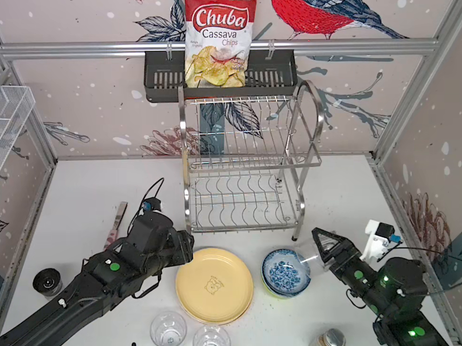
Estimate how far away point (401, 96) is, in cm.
108.3
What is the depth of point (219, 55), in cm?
88.1
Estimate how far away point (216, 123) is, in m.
1.176
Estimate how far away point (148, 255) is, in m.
0.595
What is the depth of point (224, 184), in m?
1.093
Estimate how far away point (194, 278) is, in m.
0.903
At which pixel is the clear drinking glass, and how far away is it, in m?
(169, 331), 0.845 m
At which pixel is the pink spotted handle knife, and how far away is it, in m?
(121, 210), 1.077 m
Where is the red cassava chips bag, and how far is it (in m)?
(219, 21), 0.842 m
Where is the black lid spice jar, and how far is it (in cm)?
(43, 279), 81.6 cm
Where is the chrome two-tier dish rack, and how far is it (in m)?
(248, 172), 1.119 m
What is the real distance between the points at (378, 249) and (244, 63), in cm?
54.8
